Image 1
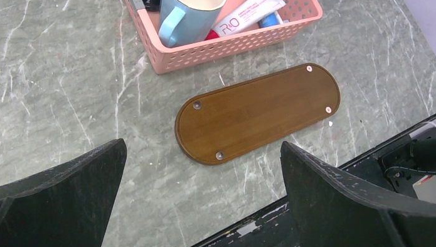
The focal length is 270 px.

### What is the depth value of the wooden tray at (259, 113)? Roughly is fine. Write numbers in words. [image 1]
sixteen inches

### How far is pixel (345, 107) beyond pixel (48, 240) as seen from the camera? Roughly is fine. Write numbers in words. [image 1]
seventeen inches

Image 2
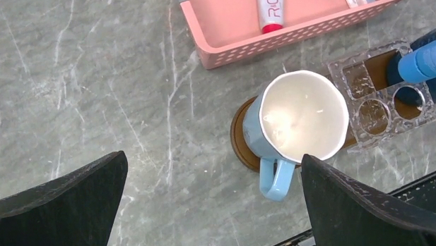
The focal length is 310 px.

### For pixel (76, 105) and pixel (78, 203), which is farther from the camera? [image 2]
pixel (76, 105)

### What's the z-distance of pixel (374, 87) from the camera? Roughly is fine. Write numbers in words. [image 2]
twelve inches

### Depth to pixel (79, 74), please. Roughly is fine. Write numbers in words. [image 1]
fourteen inches

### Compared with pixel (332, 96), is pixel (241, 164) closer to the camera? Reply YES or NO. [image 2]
NO

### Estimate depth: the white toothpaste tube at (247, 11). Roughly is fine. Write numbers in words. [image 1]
seventeen inches

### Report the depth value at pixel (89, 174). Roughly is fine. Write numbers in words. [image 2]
four inches

